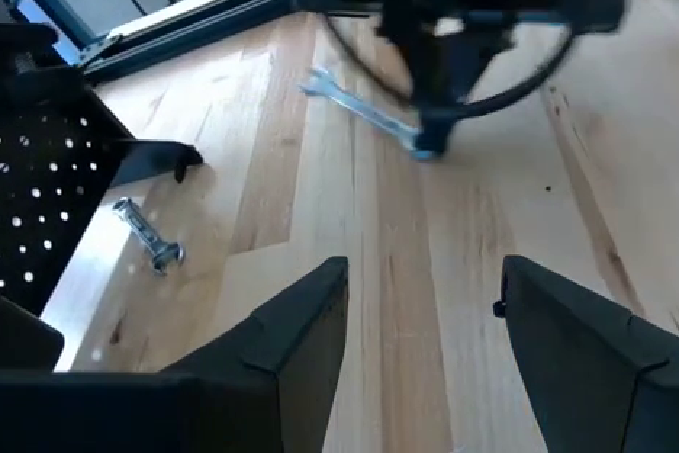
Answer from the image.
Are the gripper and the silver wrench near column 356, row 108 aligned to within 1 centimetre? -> no
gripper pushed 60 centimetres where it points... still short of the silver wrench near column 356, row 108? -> no
